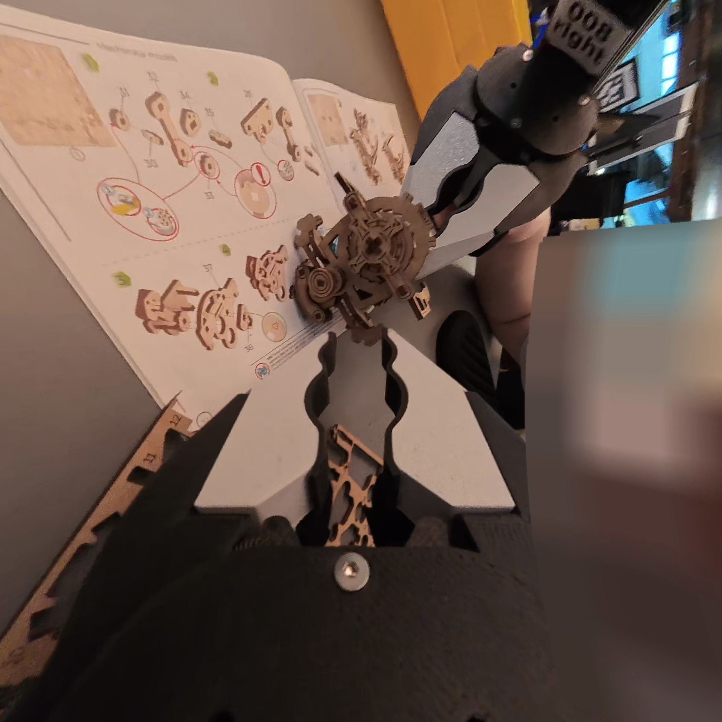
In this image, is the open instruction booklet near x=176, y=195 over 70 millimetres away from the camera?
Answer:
yes
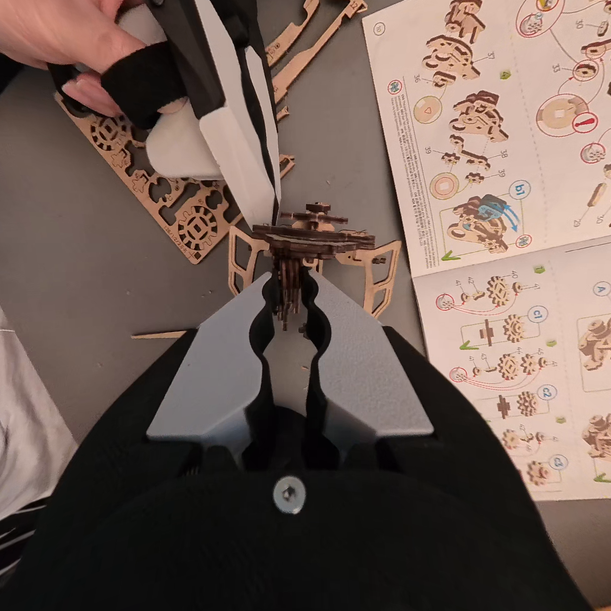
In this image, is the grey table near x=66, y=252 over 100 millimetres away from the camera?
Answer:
yes
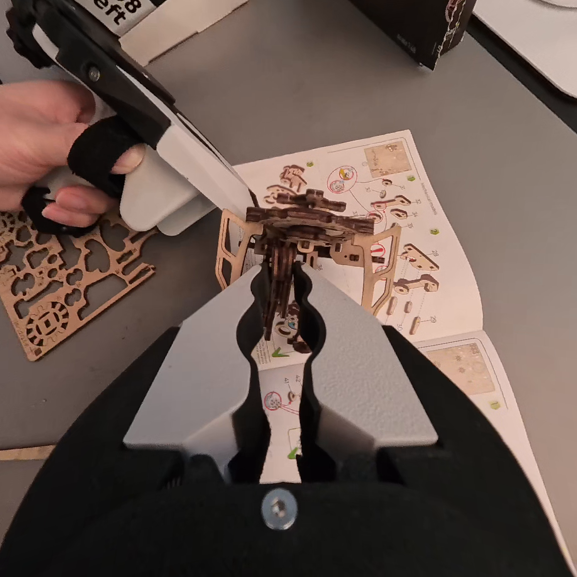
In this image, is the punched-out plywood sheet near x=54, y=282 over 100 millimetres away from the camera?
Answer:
yes
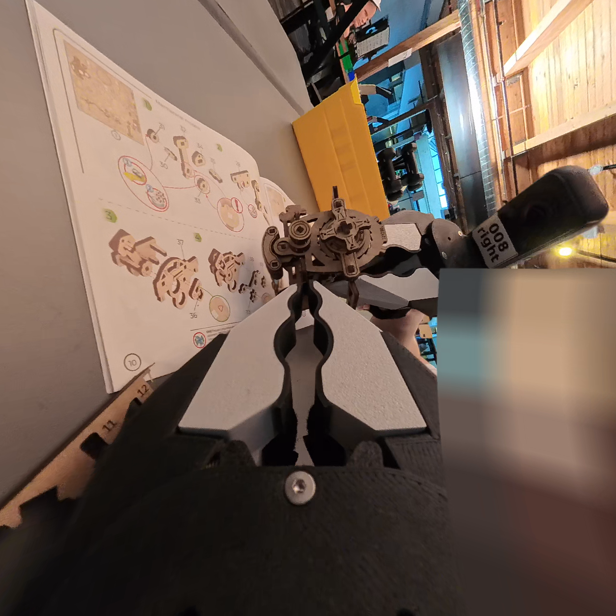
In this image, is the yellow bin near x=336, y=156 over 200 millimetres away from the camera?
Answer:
yes
